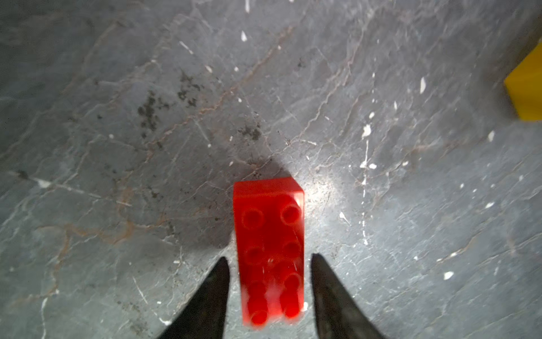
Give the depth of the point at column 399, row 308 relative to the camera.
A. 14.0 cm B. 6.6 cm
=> A.
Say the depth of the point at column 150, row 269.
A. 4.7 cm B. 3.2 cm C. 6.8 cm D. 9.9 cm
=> D.
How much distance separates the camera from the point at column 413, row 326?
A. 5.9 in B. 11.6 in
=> A.
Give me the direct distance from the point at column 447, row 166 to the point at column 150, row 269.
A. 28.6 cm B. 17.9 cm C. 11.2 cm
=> B.
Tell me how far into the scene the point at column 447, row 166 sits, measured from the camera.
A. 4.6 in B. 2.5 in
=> A.
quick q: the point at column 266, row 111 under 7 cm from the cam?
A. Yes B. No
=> B.
